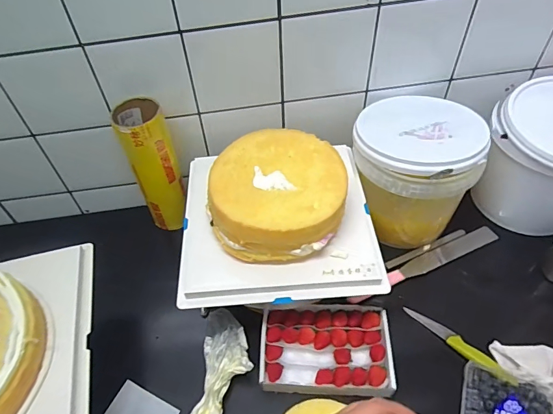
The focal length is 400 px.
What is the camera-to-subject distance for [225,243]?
0.571 metres

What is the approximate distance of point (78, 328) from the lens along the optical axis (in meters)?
0.533

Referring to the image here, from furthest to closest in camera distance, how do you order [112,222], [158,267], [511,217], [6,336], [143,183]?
1. [158,267]
2. [112,222]
3. [511,217]
4. [143,183]
5. [6,336]

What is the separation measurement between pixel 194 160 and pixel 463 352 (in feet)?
1.756

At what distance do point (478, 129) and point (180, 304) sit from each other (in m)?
0.521

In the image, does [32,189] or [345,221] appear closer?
[345,221]

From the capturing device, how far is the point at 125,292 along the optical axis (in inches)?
39.35

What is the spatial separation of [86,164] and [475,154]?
76.6 centimetres

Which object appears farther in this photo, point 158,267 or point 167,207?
point 158,267

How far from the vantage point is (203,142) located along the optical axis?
74.9cm

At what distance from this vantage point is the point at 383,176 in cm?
64.3

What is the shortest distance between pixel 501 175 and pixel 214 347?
57.0 cm

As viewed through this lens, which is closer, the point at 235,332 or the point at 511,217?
the point at 235,332

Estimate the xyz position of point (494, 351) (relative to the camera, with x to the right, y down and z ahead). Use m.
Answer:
(0.327, 0.218, 0.632)

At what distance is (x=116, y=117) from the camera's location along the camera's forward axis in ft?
2.115

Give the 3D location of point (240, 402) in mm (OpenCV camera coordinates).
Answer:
(-56, 297, 611)

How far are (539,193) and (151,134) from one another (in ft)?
2.121

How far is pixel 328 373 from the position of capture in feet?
1.975

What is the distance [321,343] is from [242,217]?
0.257 meters

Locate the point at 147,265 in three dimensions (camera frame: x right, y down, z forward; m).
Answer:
(-0.337, 0.152, 1.036)

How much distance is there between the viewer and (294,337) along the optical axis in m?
0.641

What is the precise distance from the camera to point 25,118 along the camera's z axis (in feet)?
2.210

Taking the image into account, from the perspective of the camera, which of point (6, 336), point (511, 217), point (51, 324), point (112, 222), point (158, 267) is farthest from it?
point (158, 267)
